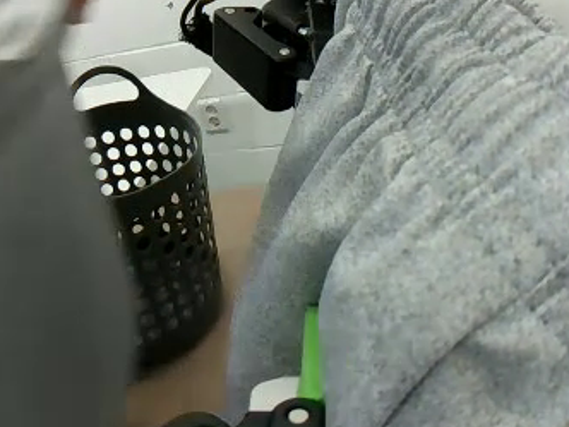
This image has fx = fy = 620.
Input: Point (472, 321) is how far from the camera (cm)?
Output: 7.6cm.
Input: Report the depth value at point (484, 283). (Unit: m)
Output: 0.078m, roughly.
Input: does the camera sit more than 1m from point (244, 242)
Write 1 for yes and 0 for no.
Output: 0
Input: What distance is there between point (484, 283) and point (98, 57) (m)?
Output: They're about 1.834m apart.
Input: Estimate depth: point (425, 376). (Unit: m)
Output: It's roughly 0.080m from the lens.
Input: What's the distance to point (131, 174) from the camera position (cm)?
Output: Depth: 72.5cm.
